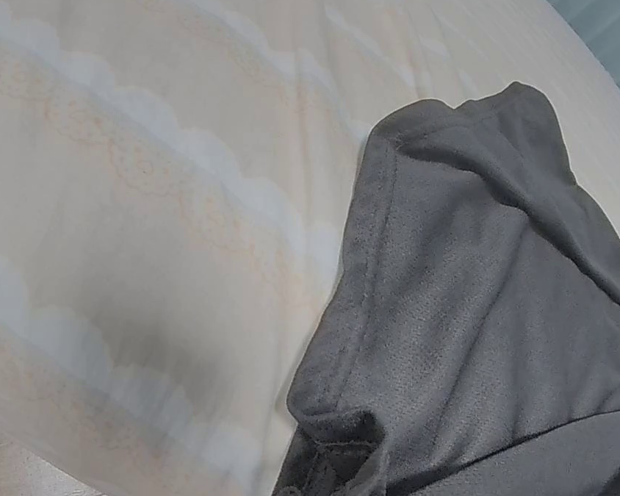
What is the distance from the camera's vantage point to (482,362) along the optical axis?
0.149 meters

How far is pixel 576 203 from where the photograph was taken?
0.282 m

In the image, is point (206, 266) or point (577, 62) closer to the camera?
point (206, 266)

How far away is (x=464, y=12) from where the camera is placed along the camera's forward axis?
1.184ft

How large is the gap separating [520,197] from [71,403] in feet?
0.775

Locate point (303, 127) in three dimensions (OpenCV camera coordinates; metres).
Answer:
(-0.002, -0.049, 0.157)

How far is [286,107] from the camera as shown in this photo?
0.158 meters

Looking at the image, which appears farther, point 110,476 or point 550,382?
point 550,382

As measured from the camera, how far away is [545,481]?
0.141 metres

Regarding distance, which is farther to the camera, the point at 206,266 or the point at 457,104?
the point at 457,104

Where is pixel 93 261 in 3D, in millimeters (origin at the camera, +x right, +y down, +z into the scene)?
(-60, 2, 98)

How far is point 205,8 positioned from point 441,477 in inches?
8.73

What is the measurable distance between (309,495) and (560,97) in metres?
0.520

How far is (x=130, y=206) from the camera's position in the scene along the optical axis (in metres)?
0.109

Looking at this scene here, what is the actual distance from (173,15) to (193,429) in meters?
0.167

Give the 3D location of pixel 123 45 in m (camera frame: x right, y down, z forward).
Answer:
(-0.069, -0.081, 0.134)

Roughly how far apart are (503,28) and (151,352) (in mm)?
525

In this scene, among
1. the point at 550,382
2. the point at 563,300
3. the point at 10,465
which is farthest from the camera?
the point at 10,465

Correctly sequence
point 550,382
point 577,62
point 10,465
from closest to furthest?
point 550,382, point 10,465, point 577,62

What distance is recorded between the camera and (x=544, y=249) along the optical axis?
0.728 feet

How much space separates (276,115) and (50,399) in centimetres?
12.9

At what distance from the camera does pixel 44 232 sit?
0.095m

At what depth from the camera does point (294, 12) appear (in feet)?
0.646
